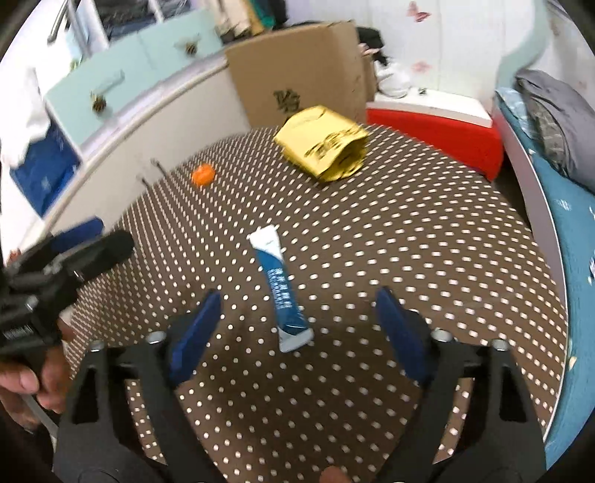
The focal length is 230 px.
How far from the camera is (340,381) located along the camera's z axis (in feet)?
0.378

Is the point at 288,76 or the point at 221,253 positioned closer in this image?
the point at 221,253

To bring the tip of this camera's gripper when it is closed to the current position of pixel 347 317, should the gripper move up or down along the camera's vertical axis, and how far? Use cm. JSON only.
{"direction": "down", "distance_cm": 2.1}

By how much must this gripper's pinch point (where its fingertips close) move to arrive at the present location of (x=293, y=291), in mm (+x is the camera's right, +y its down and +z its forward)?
(-5, 8, 31)

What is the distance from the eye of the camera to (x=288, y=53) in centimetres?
60.3

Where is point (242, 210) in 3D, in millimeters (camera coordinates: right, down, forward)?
(-57, -19, 225)

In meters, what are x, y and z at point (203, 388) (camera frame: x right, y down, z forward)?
(-0.069, 0.115, 0.125)

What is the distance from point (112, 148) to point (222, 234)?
564 millimetres

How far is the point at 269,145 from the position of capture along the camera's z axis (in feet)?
0.954

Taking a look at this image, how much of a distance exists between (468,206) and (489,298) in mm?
88

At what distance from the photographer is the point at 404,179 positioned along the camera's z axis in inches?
7.92

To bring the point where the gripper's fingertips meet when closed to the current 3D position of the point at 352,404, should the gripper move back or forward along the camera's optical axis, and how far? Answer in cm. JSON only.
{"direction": "back", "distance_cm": 2.5}

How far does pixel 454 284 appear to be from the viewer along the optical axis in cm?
13.3

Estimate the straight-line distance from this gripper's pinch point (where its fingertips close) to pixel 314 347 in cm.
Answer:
4.0

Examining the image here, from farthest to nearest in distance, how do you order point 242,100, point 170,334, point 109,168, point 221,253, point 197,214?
point 242,100, point 109,168, point 197,214, point 221,253, point 170,334

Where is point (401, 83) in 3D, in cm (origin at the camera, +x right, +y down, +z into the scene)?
(52.8, -75.8, 92.9)

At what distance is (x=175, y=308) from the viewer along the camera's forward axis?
17.2 cm

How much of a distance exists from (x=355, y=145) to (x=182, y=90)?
721 mm

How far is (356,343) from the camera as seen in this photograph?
0.128 m

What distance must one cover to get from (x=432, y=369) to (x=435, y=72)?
149.6 cm

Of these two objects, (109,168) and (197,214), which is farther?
(109,168)

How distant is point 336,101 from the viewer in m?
0.716

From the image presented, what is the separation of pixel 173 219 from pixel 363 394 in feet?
0.849

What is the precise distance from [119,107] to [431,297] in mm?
882

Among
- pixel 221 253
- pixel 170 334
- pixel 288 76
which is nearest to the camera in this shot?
pixel 170 334

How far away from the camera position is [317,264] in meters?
0.170

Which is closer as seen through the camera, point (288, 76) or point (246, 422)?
point (246, 422)
